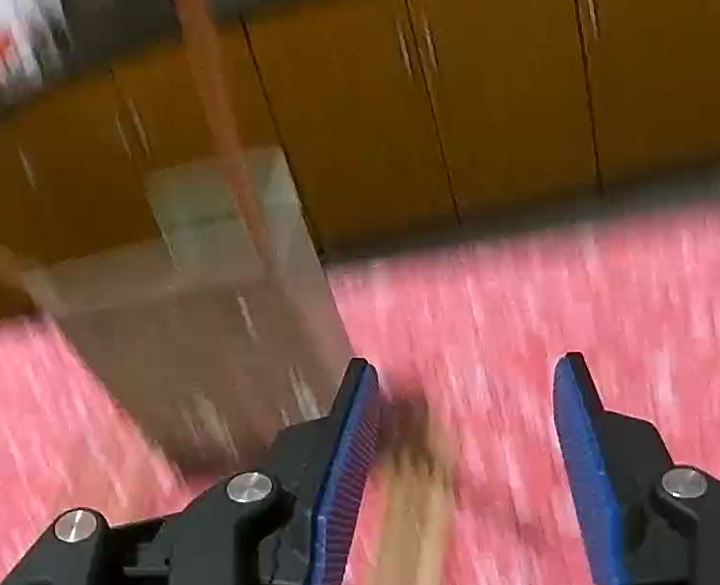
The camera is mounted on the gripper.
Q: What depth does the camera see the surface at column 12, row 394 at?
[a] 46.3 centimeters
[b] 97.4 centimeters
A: a
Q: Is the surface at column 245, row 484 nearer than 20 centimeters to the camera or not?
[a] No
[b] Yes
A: b
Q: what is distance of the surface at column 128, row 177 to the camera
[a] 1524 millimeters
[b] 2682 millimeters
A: a
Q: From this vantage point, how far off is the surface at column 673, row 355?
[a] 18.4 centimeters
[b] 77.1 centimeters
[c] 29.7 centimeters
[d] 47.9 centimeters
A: c
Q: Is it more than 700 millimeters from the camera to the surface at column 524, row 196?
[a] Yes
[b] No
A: a
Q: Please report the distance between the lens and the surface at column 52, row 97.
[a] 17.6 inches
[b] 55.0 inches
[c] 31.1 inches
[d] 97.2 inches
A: b
